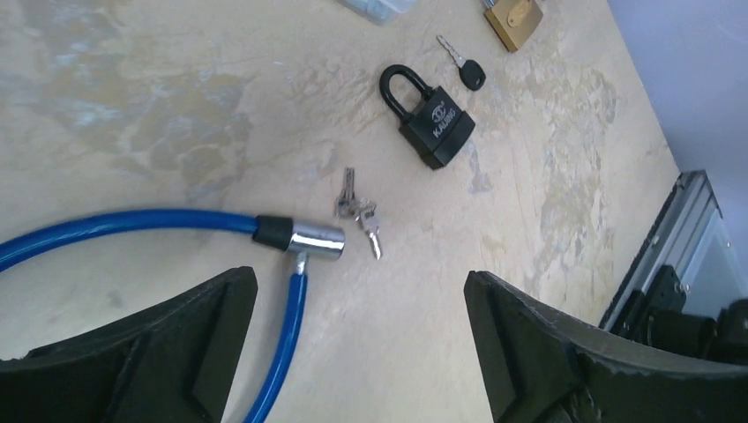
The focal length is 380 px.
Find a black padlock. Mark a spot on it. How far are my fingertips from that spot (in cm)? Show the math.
Where the fingertips would meet: at (360, 276), depth ≈ 14.8 cm
Black padlock: at (437, 127), depth ≈ 31.2 cm
Ahead = object depth - fingertip depth = 31.2 - 14.8 = 16.4 cm
Right of the fingertips ≈ 5.6 cm
Down from the fingertips ≈ -9.5 cm
Distance = sqrt(ahead^2 + right^2 + down^2) = sqrt(16.4^2 + 5.6^2 + (-9.5)^2) = 19.8 cm
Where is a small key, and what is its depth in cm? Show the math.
Pixel: (471, 70)
Opposite edges: (442, 45), (482, 85)
Size in pixels = sqrt((482 - 442)^2 + (85 - 45)^2) = 57 px
Physical size ≈ 5.5 cm
Depth = focal length * physical size / size in pixels = 380 * 5.5 / 57 = 36.7 cm
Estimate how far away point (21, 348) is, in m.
0.197
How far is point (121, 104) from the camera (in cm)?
22.5
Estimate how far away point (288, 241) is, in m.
0.248
